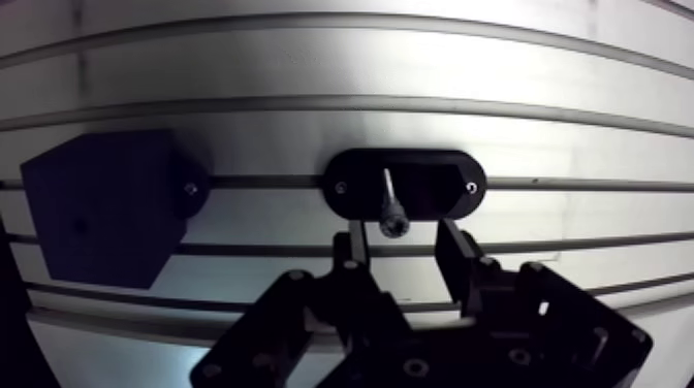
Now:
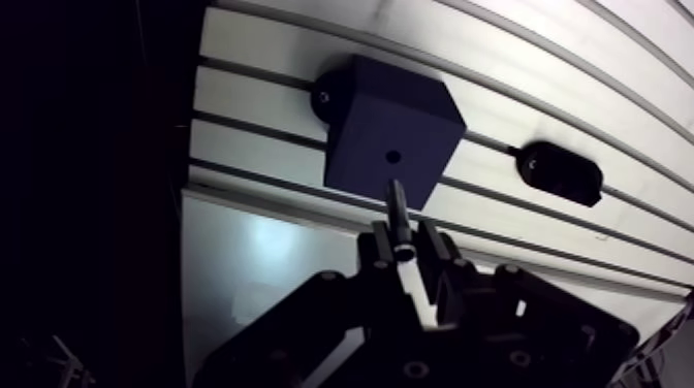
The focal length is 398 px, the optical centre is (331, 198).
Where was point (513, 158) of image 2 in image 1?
[318, 190]
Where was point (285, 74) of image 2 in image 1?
hidden
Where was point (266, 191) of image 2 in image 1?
[88, 306]
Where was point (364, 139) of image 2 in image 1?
[49, 214]
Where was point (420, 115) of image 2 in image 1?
[76, 166]
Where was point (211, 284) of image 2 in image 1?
out of view
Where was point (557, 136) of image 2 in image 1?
[364, 134]
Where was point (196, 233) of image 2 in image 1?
[57, 359]
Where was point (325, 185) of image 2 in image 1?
[51, 276]
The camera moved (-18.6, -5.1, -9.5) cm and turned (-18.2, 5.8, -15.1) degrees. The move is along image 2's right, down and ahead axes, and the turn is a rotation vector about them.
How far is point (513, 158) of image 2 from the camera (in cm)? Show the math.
Same point in image 1: (318, 190)
Lens distortion: too large to triangulate
Depth: about 33.1 cm
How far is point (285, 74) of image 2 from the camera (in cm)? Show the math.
Same point in image 1: hidden, so can't triangulate
Depth: about 29.9 cm
